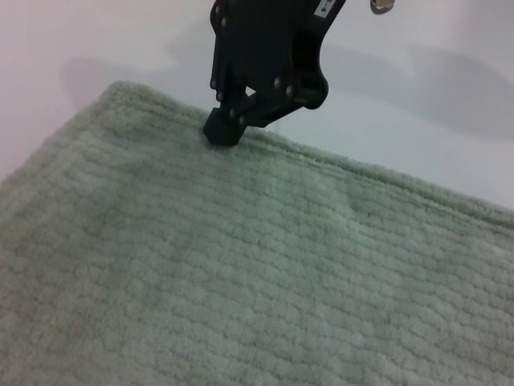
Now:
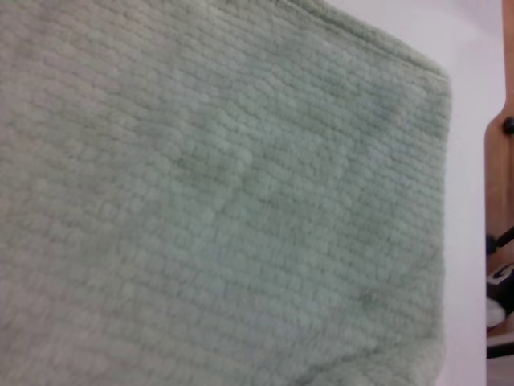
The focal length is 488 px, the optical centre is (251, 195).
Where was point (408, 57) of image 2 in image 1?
out of view
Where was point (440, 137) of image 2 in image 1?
out of view
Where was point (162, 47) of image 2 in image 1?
[301, 276]
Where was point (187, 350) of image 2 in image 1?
out of view
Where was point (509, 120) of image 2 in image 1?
out of view
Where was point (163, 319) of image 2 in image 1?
out of view
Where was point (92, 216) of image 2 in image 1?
out of view
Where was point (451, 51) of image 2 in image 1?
out of view
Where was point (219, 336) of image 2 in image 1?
out of view
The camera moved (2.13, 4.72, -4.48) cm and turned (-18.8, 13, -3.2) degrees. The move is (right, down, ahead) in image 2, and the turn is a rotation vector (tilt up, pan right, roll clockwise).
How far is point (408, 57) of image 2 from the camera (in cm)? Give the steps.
Match in image 1: out of view, so can't triangulate
Depth by eye ≈ 37.2 cm
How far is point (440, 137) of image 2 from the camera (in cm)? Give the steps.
Match in image 1: out of view, so can't triangulate
Depth by eye ≈ 35.8 cm
